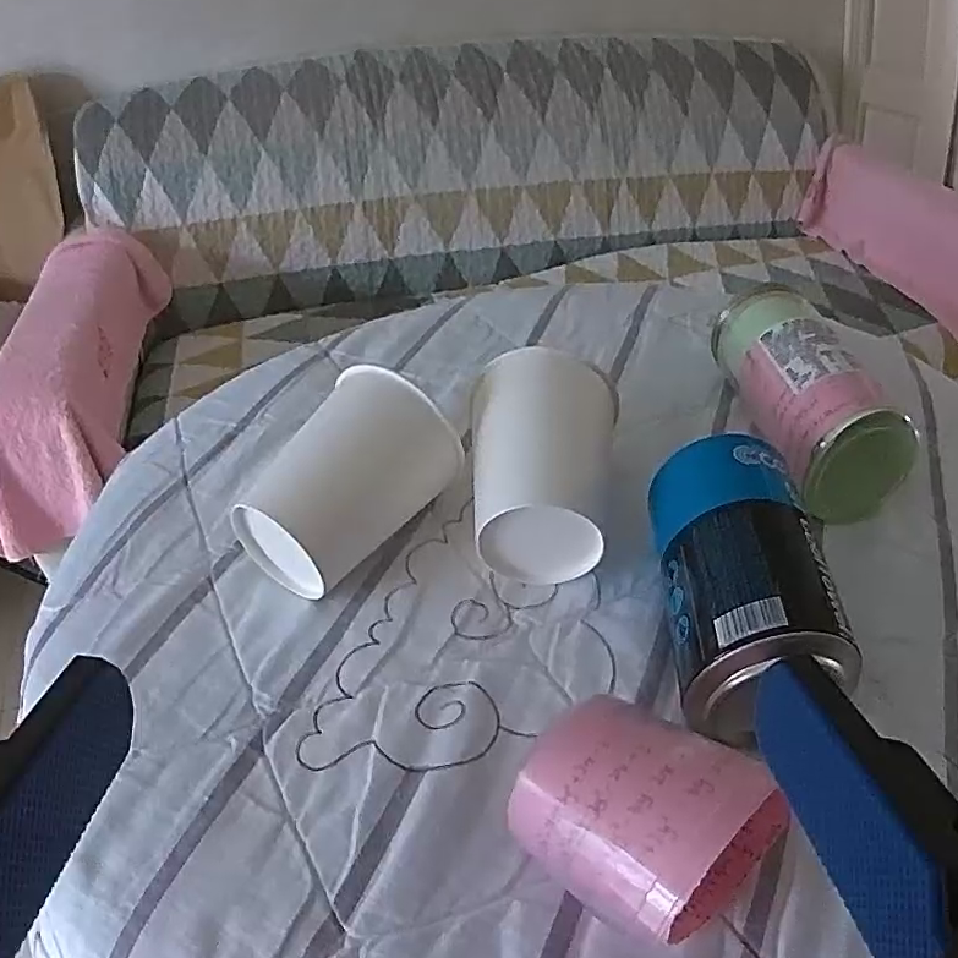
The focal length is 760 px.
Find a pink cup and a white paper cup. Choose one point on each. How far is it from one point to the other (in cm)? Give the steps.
Pink cup: pixel (649, 817), depth ~ 17.5 cm
White paper cup: pixel (377, 453), depth ~ 31.5 cm
Difference in the image plane ~ 12.4 cm
Depth difference = 31.5 - 17.5 = 14.0 cm
Straight-line distance = sqrt(difference in the image plane**2 + depth difference**2) = sqrt(12.4**2 + 14.0**2) = 18.7 cm
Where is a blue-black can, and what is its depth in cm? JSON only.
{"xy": [744, 575], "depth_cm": 23.7}
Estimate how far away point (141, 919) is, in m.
0.200
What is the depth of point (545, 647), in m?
0.289
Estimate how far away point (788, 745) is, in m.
0.095
